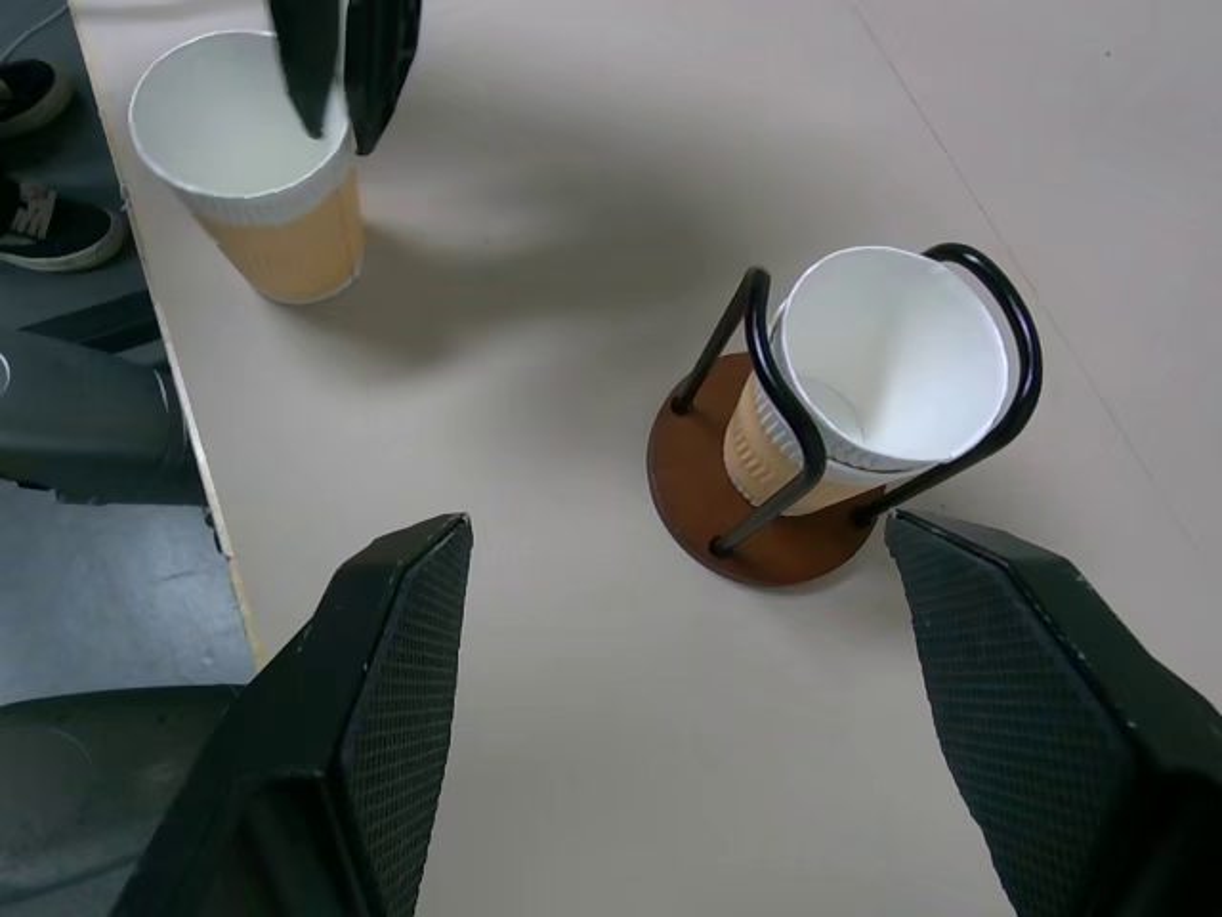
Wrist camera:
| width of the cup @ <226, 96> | 7 cm |
